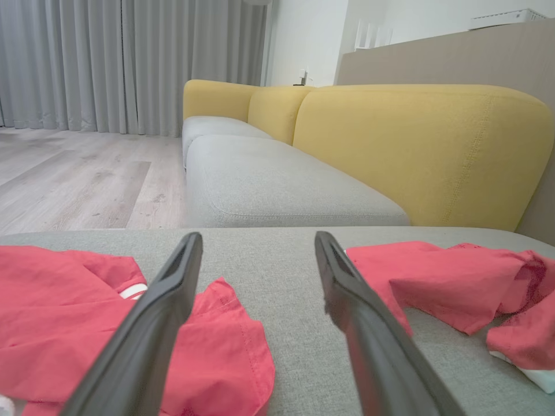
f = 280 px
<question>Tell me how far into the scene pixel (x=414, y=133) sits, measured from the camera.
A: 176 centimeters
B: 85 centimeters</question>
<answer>B: 85 centimeters</answer>
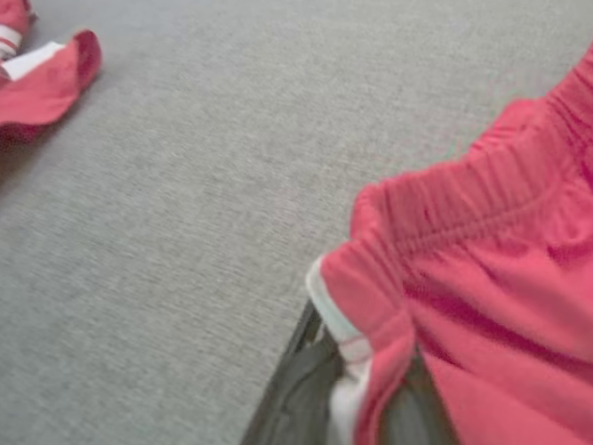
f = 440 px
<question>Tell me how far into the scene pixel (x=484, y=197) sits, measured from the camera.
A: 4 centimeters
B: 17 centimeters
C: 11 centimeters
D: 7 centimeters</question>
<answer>C: 11 centimeters</answer>
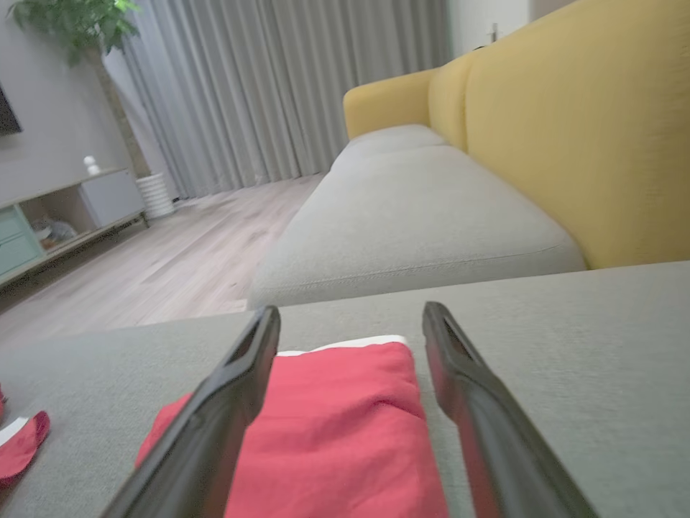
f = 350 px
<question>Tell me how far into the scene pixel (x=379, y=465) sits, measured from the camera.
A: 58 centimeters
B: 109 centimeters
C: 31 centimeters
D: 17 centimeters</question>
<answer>D: 17 centimeters</answer>
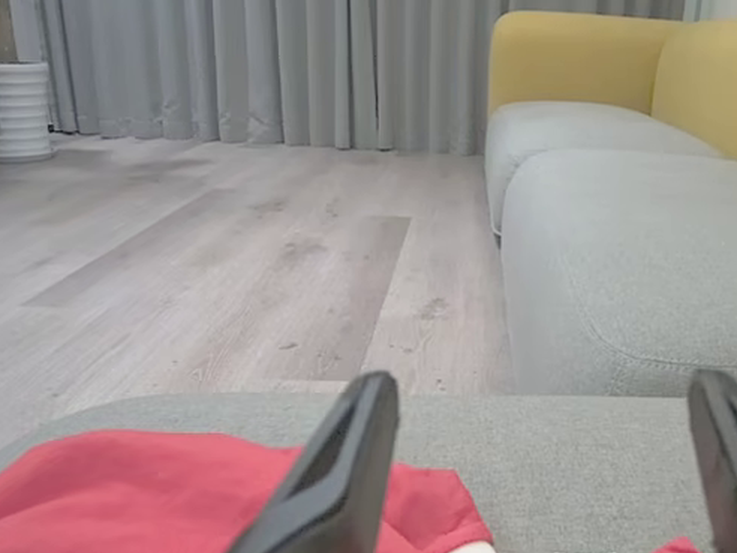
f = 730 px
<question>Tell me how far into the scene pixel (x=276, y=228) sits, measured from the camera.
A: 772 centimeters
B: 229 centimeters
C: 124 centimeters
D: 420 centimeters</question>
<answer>B: 229 centimeters</answer>
